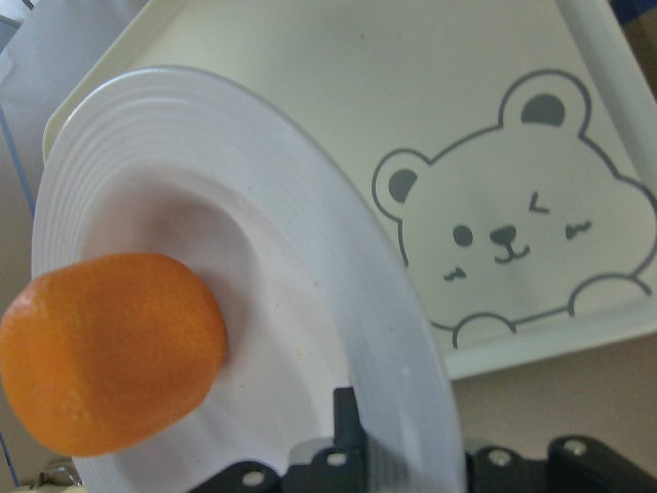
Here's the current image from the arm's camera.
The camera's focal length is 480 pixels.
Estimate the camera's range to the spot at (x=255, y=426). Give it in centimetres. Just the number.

20.2

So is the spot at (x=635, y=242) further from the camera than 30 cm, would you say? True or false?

false

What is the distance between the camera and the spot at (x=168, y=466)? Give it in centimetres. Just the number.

22.2

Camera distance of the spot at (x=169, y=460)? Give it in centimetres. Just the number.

22.2

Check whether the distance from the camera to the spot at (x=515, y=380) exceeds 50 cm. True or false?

false

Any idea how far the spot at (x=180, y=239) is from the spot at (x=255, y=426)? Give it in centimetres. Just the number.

8.7

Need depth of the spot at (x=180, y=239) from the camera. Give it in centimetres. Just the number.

21.3

